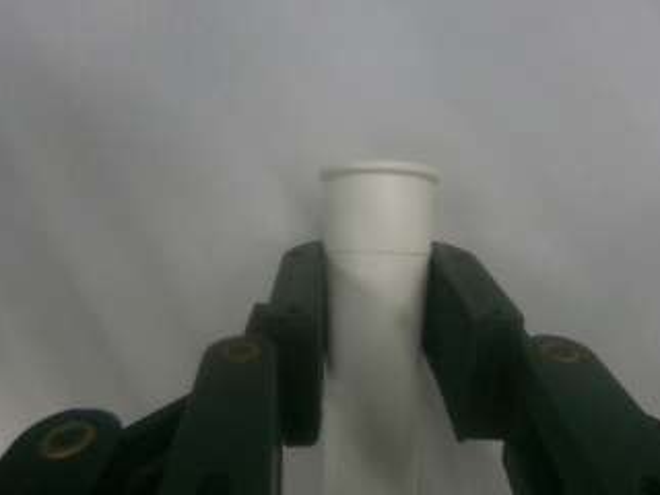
Question: Is it the case that the spot at pixel (139, 430) lies farther from the camera than the spot at pixel (54, 176)?
Answer: no

Question: depth from camera for the spot at pixel (13, 159)
No need to be exact.
Answer: around 14 centimeters

Question: Find the depth of the spot at pixel (526, 252). No need to be exact.
Answer: around 12 centimeters

Question: i need the depth for the spot at pixel (240, 124)
No need to be exact.
Answer: around 13 centimeters

